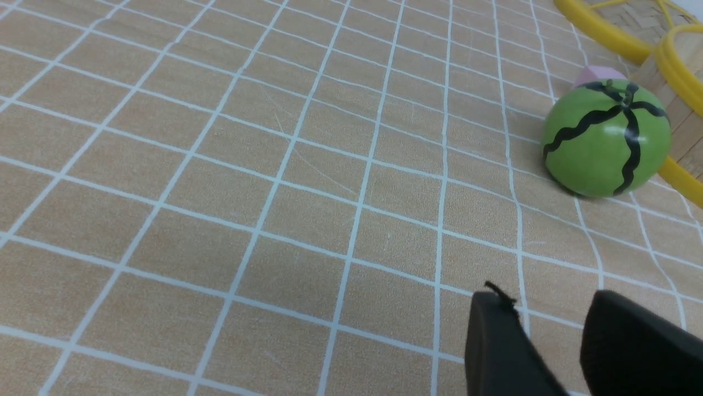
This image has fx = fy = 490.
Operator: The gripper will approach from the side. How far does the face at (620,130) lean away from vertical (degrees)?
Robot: roughly 35°
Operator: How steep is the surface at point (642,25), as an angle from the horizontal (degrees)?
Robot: roughly 29°
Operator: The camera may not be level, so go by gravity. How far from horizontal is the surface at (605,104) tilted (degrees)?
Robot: roughly 38°
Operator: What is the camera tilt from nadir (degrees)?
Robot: roughly 46°
